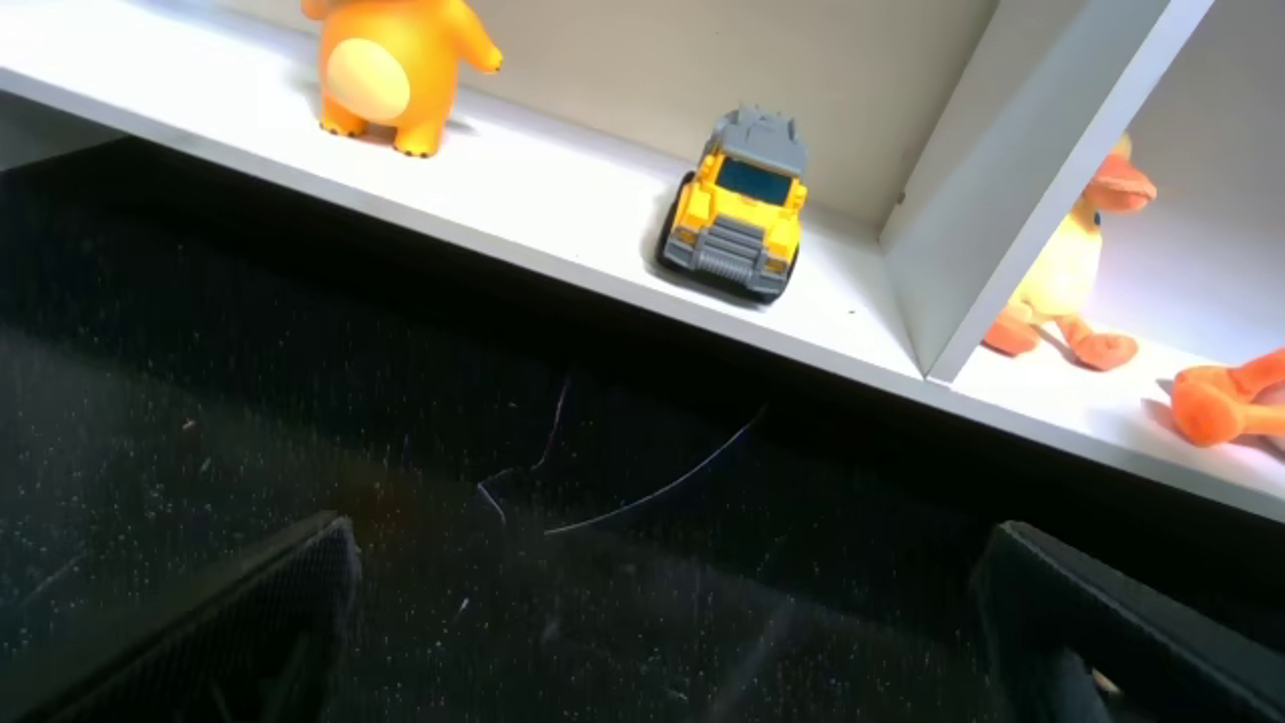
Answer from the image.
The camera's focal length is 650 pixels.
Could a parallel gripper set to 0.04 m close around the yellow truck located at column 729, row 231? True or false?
false
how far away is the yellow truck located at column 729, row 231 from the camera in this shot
28.3 cm
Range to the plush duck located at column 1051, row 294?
35.2 cm
